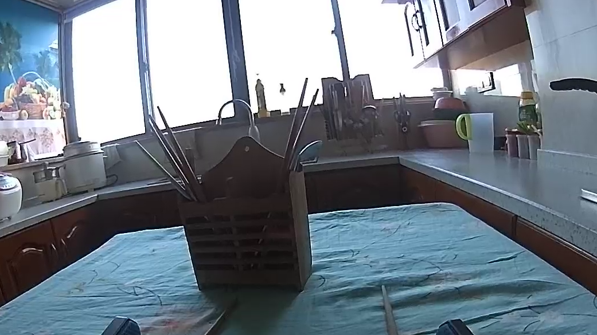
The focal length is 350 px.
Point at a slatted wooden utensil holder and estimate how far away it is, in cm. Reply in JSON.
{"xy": [248, 234], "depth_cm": 41.1}
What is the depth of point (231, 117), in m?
1.965
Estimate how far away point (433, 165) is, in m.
0.982
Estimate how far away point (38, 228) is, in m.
1.157
